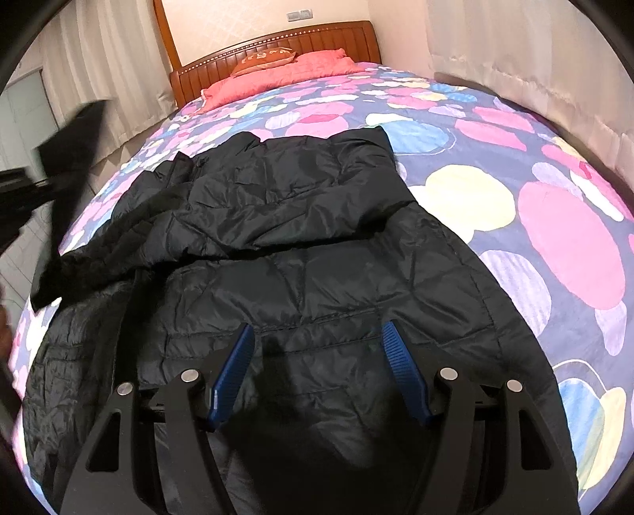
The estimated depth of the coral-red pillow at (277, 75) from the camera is 37.0 inches.
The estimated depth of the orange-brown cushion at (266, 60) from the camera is 36.2 inches.
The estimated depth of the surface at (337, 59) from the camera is 37.5 inches.
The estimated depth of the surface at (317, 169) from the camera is 9.5 inches.
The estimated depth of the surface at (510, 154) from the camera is 9.4 inches.
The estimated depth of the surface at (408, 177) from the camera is 9.4 inches.
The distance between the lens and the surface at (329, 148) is 10.0 inches.
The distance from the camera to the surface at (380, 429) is 3.5 inches.
